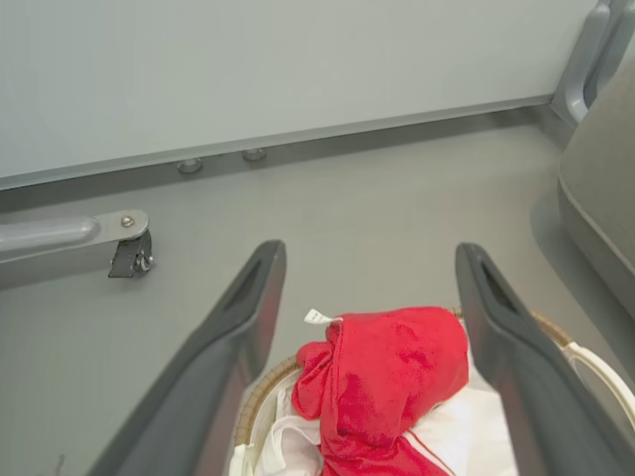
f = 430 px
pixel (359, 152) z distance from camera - 75.7 cm.
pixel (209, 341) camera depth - 7.8 cm.
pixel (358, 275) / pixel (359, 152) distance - 26.7 cm.
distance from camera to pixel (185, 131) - 61.9 cm.
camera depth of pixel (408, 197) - 68.2 cm.
